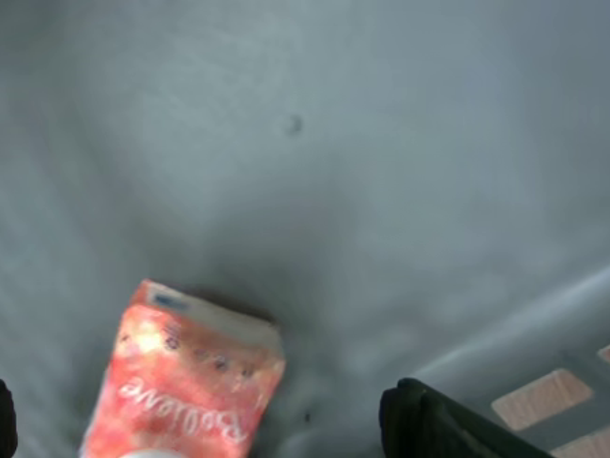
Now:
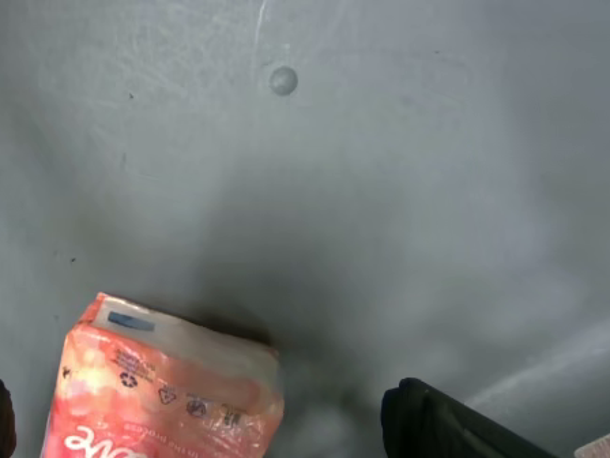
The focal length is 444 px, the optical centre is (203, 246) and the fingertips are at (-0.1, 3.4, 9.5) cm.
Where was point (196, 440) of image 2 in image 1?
[220, 389]
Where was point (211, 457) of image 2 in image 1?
[230, 401]
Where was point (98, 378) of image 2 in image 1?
[149, 342]
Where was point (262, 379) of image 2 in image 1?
[269, 346]
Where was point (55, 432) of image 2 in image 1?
[113, 382]
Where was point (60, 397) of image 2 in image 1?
[118, 356]
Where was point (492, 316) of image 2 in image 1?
[445, 303]
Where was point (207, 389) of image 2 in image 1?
[229, 351]
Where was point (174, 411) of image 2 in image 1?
[204, 367]
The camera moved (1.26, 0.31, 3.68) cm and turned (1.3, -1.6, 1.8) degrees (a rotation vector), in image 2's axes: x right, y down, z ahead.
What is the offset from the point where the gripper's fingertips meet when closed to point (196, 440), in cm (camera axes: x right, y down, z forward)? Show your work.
Same point in image 1: (220, 389)
Lens distortion: small
With the camera's turn undone = (220, 389) rotated by (-1.3, 1.6, -1.8) degrees = (237, 400)
Shift in x = 237 - 196 = 41 px
Pixels from centre = 237 - 203 = 34 px
Depth = (focal length * move right - pixels from centre * move ahead) / shift = (444 * 1.26 - 34 * 3.68) / 41 = (559.44 - 125.12) / 41 = 434.32 / 41 = 10.6 cm
Right of the camera = (x - centre x) * depth / focal length = (196 - 203) * 10.6 / 444 = -0.2 cm
Down from the camera = (y - centre y) * depth / focal length = (440 - 246) * 10.6 / 444 = 4.6 cm
Offset = (right, down, depth) - fingertips = (-0.2, 4.6, 10.6) - (-0.1, 3.4, 9.5) = (-0.1, 1.2, 1.1) cm
Between the fingers? maybe
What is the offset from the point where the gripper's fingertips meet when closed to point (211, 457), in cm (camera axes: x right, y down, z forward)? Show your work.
Same point in image 1: (230, 401)
Lens distortion: small
With the camera's turn undone = (230, 401) rotated by (-1.3, 1.6, -1.8) degrees = (248, 412)
Shift in y = 412 - 457 = -45 px
Pixels from centre = 412 - 246 = 166 px
Depth = (focal length * move down - pixels from centre * move ahead) / shift = (444 * 0.31 - 166 * 3.68) / (-45) = (137.64 - 610.88) / (-45) = -473.24 / (-45) = 10.5 cm
Right of the camera = (x - centre x) * depth / focal length = (211 - 203) * 10.5 / 444 = 0.2 cm
Down from the camera = (y - centre y) * depth / focal length = (457 - 246) * 10.5 / 444 = 5.0 cm
Offset = (right, down, depth) - fingertips = (0.2, 5.0, 10.5) - (-0.1, 3.4, 9.5) = (0.3, 1.6, 1.0) cm
Between the fingers? no
